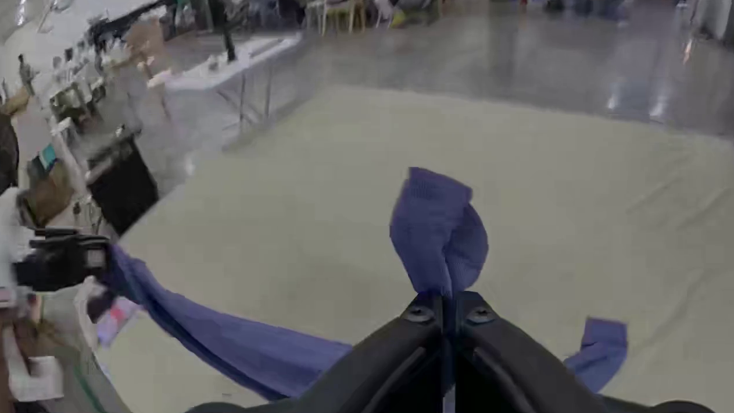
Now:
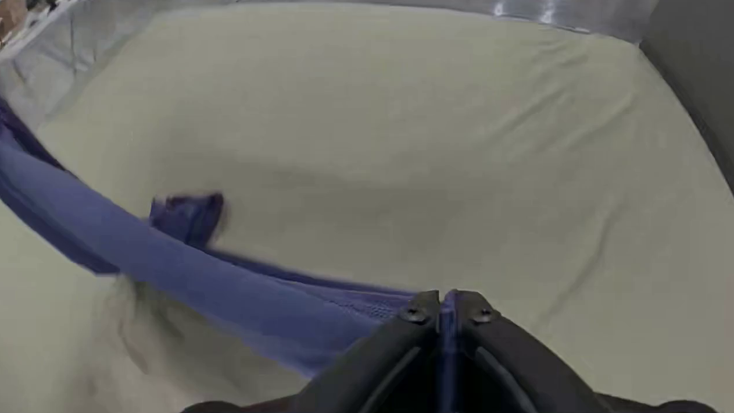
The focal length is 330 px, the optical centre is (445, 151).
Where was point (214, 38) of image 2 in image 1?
[389, 119]
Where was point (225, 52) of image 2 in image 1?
[401, 133]
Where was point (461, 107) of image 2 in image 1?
[590, 198]
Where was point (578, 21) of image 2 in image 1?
[687, 113]
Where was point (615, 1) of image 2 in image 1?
[722, 91]
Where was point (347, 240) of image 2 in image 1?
[508, 282]
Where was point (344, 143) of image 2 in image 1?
[506, 216]
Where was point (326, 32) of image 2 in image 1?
[483, 128]
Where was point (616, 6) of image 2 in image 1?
[723, 97]
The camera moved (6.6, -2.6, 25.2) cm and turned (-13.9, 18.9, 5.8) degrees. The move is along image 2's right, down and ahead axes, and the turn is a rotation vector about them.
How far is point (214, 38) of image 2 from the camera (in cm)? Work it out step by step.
In image 1: (389, 119)
Lens distortion: too large to triangulate
Estimated depth ≈ 79.9 cm
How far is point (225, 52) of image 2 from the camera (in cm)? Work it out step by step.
In image 1: (401, 133)
Lens distortion: too large to triangulate
Estimated depth ≈ 75.0 cm
